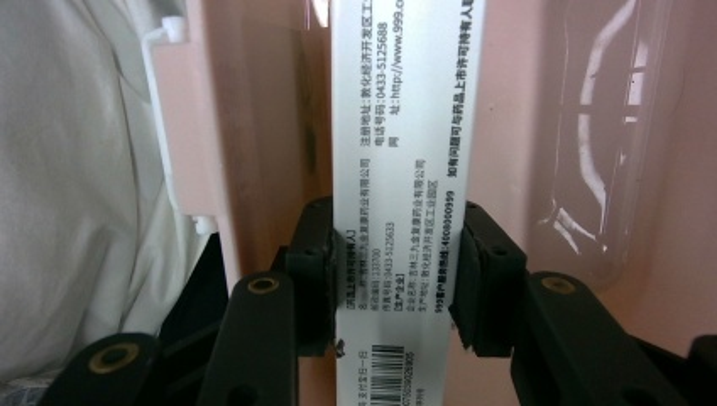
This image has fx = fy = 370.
what depth is the spot at (525, 66) at
Give it in centimetres. Digits only. 17.3
Along the viewing direction, how far away is the spot at (198, 115)? Give it in centimetres. Digits only. 6.6
Taking depth into account, what's the distance between the spot at (357, 246) and the spot at (198, 115)? Give it in centimetres. Digits only. 4.2
